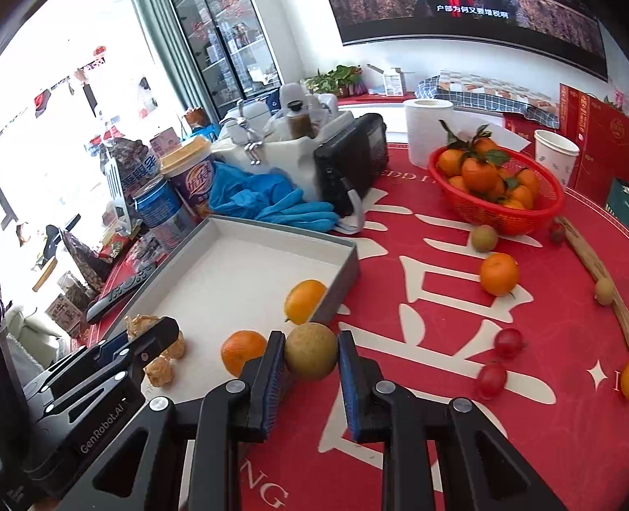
Relative to the camera, pixel (221, 424) sits at a depth of 6 cm.
Between pixel (252, 68) and pixel (430, 432), the more distant from the lens is pixel (252, 68).
Seen from the camera, pixel (385, 247) lies at a depth of 25 cm.
Pixel (231, 194) appears at a camera distance of 34 cm.
The camera is separated from pixel (211, 85) by 198 cm.
